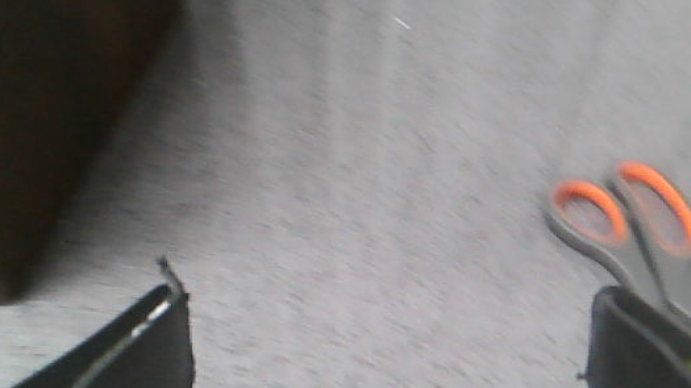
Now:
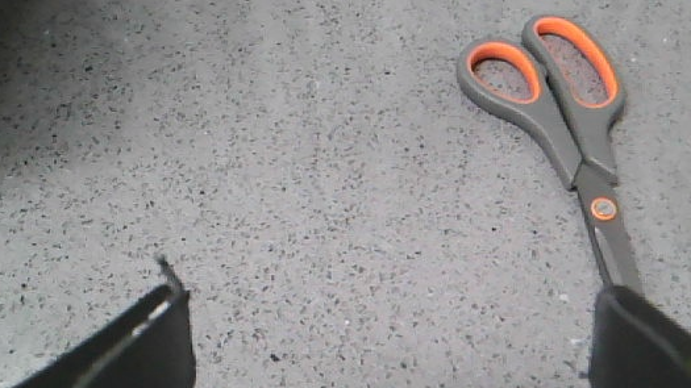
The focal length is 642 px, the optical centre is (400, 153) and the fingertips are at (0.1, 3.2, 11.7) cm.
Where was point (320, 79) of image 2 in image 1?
[415, 202]
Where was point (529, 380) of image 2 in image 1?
out of view
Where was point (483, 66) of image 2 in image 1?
[569, 204]
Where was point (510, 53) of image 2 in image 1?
[595, 193]
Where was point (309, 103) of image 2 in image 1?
[404, 223]
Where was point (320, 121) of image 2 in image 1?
[412, 241]
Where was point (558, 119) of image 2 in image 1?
[641, 260]
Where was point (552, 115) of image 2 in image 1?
[634, 256]
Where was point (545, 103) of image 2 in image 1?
[628, 244]
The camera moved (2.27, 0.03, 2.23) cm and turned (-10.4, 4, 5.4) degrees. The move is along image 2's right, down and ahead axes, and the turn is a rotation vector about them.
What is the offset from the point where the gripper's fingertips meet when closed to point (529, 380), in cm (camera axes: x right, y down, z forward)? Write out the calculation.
In image 1: out of view, so can't triangulate
Depth by eye: about 24.3 cm
Right of the camera = (x - centre x) * depth / focal length = (529 - 400) * 24.3 / 642 = 4.9 cm
Down from the camera = (y - centre y) * depth / focal length = (380 - 153) * 24.3 / 642 = 8.6 cm
Offset = (right, down, depth) - fingertips = (4.9, 8.6, 24.3) - (0.1, 3.2, 11.7) = (4.8, 5.4, 12.6) cm
Would closing now pinch that exact spot? no
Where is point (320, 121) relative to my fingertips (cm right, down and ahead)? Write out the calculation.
In image 1: (412, 241)
Lens distortion: small
Corrected for the turn = (412, 241) rotated by (10.4, -4, -5.4) degrees = (370, 125)
Disparity in x = 370 - 320 = 50 px
Pixels from centre = 370 - 400 = -30 px
Depth = (focal length * move right - pixels from centre * move ahead) / disparity = (642 * 2.27 - (-30) * 2.23) / 50 = (1457.34 - (-66.9)) / 50 = 1524.24 / 50 = 30.5 cm
Right of the camera = (x - centre x) * depth / focal length = (320 - 400) * 30.5 / 642 = -3.8 cm
Down from the camera = (y - centre y) * depth / focal length = (121 - 153) * 30.5 / 642 = -1.5 cm
Offset = (right, down, depth) - fingertips = (-3.8, -1.5, 30.5) - (0.1, 3.2, 11.7) = (-3.9, -4.7, 18.8) cm
Would closing now pinch that exact spot? no
